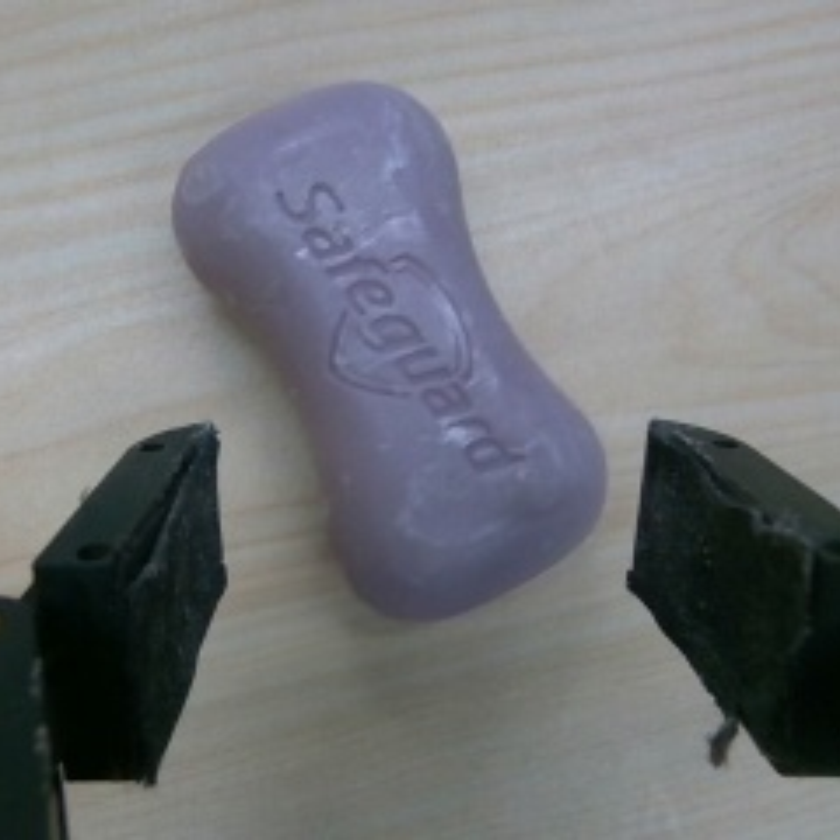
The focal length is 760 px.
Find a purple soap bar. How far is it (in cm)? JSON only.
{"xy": [323, 232], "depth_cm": 12.5}
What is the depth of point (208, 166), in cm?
12.8
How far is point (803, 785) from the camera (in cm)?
15.5
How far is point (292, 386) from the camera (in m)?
0.132
